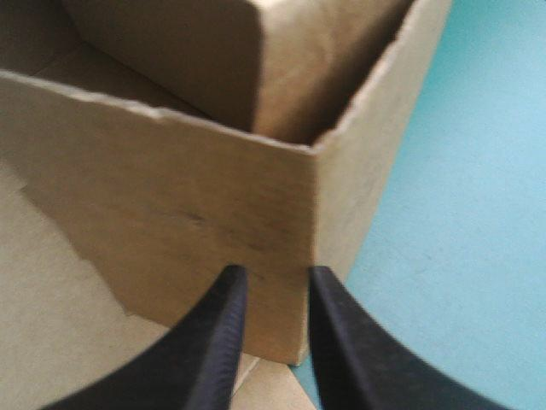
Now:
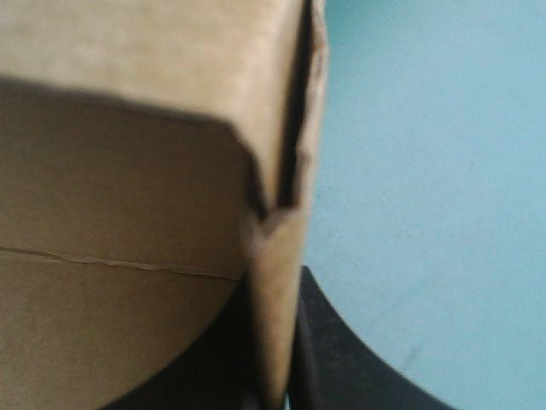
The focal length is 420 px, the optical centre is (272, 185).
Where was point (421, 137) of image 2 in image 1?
[532, 188]
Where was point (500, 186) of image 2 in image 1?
out of view
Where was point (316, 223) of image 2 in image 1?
[419, 275]
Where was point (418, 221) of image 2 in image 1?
[544, 280]
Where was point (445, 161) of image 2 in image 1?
out of view
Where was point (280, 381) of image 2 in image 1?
moved
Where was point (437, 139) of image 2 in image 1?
out of view
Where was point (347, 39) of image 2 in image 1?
[437, 93]
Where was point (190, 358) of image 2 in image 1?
on the gripper
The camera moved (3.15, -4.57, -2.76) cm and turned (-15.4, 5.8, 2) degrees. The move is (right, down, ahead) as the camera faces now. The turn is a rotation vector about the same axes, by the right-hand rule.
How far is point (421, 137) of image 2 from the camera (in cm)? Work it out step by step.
In image 1: (532, 188)
Lens distortion: small
Corrected for the turn = (532, 188) rotated by (15.4, -5.8, -2) degrees = (483, 67)
Disparity in y = 67 - 137 = -70 px
Pixels from centre = 67 - 185 = -118 px
Depth = (focal length * move down - pixels from centre * move ahead) / disparity = (420 * (-4.57) - (-118) * (-2.76)) / (-70) = (-1919.4 - 325.68) / (-70) = -2245.08 / (-70) = 32.1 cm
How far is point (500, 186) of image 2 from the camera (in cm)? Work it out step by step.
In image 1: out of view, so can't triangulate
Depth ~ 31.1 cm
